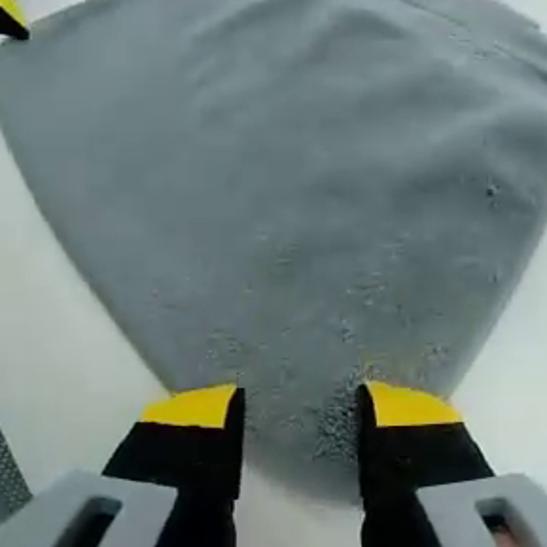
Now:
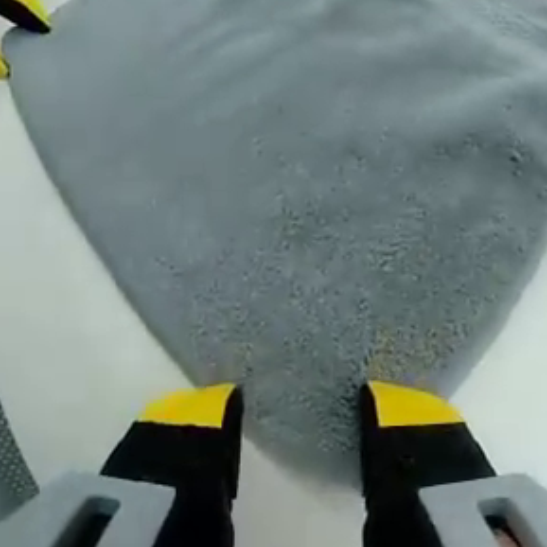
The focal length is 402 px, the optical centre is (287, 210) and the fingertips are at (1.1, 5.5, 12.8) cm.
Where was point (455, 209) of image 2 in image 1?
[434, 241]
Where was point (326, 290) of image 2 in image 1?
[312, 319]
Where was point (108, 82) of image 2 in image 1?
[96, 112]
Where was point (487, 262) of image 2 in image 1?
[465, 289]
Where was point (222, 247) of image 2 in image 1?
[211, 277]
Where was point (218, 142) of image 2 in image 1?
[206, 177]
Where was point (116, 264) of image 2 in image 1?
[106, 293]
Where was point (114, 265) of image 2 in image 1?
[104, 295]
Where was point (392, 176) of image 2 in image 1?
[374, 211]
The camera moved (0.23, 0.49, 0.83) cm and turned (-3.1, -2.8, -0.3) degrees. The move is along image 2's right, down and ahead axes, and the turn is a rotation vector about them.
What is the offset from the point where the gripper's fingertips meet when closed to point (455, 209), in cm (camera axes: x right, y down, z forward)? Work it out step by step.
In image 1: (434, 241)
Lens distortion: too large to triangulate
Depth by eye ≈ 15.3 cm
Right of the camera ≈ 6.8 cm
Down from the camera ≈ -0.1 cm
Offset = (right, down, depth) - fingertips = (6.8, -0.1, 15.3) - (1.1, 5.5, 12.8) = (5.7, -5.6, 2.5) cm
Between the fingers? no
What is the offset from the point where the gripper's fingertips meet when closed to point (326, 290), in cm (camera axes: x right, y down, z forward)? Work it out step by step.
In image 1: (312, 319)
Lens distortion: small
Without the rotation = (312, 319) rotated by (3.1, 2.8, 0.3) degrees = (331, 297)
Disparity in y = 297 - 290 = 7 px, too small to triangulate
Depth by eye ≈ 13.9 cm
Right of the camera = (x - centre x) × depth / focal length = (326 - 287) × 13.9 / 402 = 1.3 cm
Down from the camera = (y - centre y) × depth / focal length = (290 - 210) × 13.9 / 402 = 2.8 cm
Offset = (right, down, depth) - fingertips = (1.3, 2.8, 13.9) - (1.1, 5.5, 12.8) = (0.2, -2.7, 1.1) cm
Between the fingers? no
